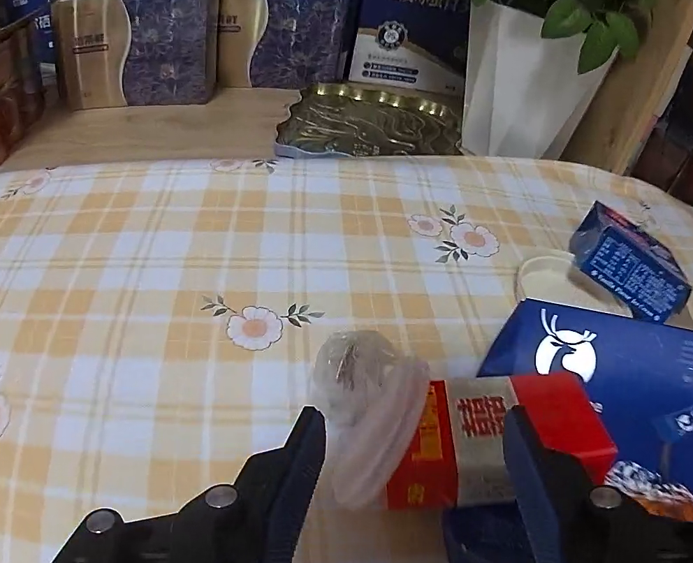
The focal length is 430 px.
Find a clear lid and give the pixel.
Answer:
(369, 419)

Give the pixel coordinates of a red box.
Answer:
(506,440)

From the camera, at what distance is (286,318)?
0.241 m

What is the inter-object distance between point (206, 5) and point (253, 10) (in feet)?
0.238

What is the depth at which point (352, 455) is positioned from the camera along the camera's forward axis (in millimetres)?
147

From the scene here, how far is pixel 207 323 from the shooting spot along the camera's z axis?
0.759 feet

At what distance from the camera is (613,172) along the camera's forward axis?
16.30 inches

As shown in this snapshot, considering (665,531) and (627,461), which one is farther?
(627,461)

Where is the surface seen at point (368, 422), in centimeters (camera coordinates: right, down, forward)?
(0.7, 5.0, 14.9)

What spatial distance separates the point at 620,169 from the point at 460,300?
312 mm

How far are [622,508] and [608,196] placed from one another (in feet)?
1.457

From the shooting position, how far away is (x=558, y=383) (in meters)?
0.173

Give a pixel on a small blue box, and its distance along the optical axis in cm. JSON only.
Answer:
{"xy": [631, 272], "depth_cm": 24.9}

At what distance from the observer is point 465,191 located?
1.185 feet

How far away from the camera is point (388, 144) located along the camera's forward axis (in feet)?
1.521

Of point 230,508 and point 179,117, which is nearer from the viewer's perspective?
point 230,508

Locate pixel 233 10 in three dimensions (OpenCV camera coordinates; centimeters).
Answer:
(-15.7, -34.5, 46.1)

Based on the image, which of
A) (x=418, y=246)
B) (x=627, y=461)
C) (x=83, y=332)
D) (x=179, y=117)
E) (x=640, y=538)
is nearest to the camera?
(x=640, y=538)

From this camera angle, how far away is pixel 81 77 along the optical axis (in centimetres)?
45.1

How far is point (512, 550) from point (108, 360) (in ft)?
0.694
